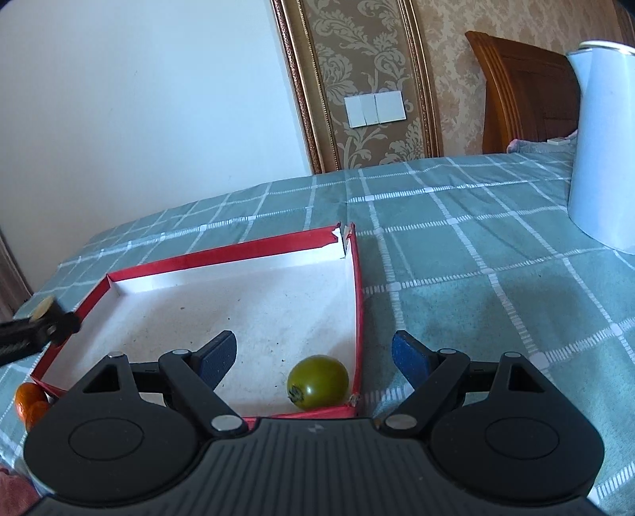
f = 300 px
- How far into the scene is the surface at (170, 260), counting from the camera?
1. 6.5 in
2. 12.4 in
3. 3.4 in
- 2
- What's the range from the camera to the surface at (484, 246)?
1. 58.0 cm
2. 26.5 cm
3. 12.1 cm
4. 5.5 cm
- 2
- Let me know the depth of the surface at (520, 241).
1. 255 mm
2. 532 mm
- 1
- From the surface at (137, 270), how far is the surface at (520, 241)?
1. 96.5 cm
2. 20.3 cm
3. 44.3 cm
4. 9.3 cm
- 3
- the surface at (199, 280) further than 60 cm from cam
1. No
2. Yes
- 1
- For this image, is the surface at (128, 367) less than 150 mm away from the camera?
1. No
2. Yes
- 2
